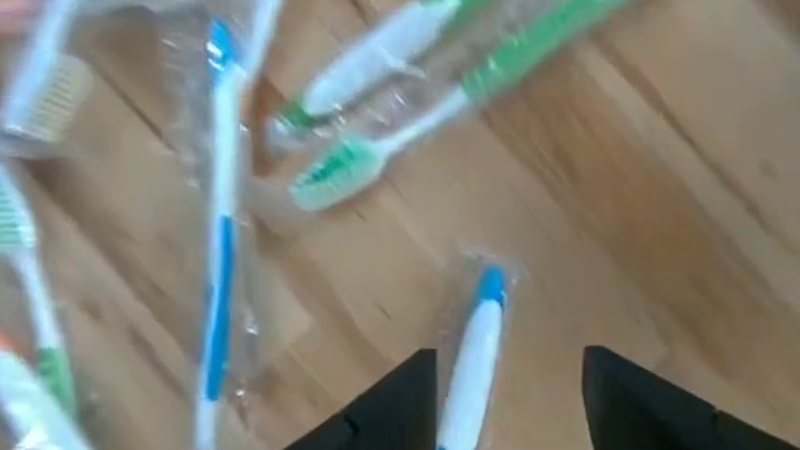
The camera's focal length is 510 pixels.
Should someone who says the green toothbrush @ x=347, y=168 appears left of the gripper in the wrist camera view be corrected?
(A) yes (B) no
B
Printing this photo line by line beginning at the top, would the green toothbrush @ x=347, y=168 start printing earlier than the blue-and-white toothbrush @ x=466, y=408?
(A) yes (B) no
A
